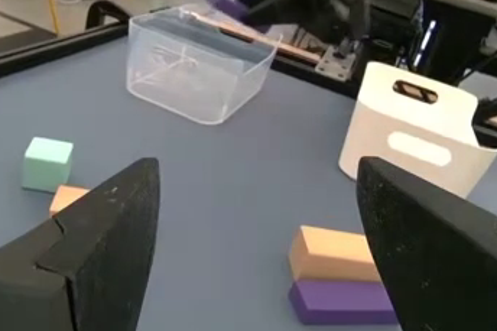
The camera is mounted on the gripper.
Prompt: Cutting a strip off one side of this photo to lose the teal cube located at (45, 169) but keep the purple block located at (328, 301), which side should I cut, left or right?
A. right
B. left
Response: B

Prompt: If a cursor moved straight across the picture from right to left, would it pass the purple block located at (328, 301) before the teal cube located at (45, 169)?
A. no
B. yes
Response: B

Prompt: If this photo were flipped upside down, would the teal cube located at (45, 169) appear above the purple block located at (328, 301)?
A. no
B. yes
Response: A

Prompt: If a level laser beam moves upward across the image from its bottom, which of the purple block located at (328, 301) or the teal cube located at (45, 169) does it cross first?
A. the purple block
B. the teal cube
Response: A

